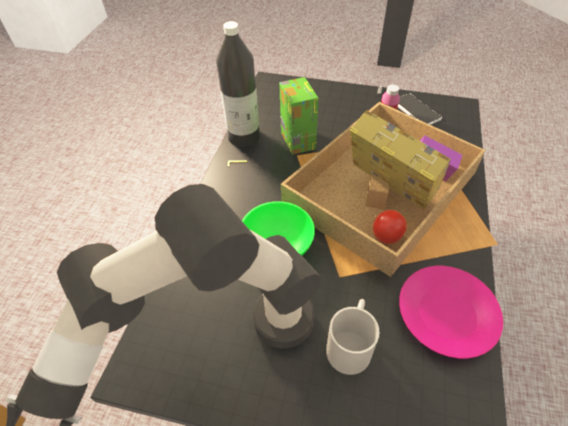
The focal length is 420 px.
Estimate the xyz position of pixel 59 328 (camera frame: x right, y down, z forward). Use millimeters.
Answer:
(-294, 152, 561)

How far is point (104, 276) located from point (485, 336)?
655 mm

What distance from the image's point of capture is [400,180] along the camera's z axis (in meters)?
0.897

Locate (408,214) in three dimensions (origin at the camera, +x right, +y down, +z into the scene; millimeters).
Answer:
(289, 2, 970)

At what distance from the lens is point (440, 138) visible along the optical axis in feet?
3.472

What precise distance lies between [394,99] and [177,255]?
0.861m

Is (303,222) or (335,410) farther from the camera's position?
(303,222)

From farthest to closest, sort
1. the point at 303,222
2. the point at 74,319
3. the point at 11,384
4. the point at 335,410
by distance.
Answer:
the point at 11,384 → the point at 303,222 → the point at 335,410 → the point at 74,319

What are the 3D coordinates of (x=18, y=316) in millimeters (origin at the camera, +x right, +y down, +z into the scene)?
(-970, 377, 1566)

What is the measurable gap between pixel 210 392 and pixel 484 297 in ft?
1.781

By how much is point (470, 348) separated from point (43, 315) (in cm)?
146.7

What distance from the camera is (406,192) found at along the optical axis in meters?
0.929

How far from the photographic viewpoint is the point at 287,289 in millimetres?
624

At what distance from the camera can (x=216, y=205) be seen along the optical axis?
486mm

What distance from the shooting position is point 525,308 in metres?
1.537

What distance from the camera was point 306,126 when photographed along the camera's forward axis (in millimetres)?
1056

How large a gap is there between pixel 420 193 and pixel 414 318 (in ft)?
0.849

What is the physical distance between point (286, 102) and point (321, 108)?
9.07 inches

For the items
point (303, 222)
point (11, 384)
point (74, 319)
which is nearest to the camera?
point (74, 319)

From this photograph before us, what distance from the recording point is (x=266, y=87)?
51.69 inches

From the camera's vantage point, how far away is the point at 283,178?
1056mm

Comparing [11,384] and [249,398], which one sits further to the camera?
[11,384]
